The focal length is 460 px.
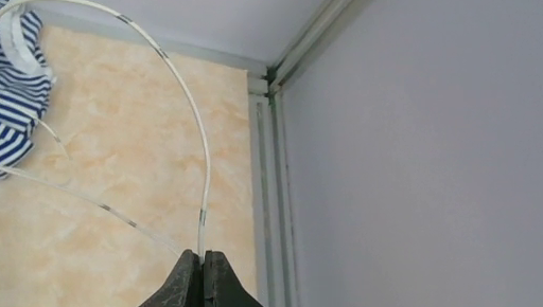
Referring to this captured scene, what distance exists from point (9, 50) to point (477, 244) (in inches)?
19.34

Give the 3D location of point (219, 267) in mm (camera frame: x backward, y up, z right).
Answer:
(-120, -31, -14)

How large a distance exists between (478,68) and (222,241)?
1.014 ft

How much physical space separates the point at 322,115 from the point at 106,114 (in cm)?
27.3

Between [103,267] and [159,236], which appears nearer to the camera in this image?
[103,267]

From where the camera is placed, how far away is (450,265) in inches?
15.61

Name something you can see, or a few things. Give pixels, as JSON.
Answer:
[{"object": "whitish cable", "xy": [206, 186]}]

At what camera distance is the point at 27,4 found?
20.87 inches

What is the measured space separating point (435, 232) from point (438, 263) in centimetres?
2.7

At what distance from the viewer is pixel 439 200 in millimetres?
418

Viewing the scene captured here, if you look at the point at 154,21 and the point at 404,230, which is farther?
the point at 154,21

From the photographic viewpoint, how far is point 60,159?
475mm

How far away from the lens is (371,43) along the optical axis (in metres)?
0.543

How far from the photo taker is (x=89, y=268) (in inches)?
17.38

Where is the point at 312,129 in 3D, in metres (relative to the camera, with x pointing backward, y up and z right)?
(-0.630, 0.031, 0.052)

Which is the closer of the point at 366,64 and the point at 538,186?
the point at 538,186

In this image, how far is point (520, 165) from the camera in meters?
0.359

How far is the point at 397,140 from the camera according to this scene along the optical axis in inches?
18.96
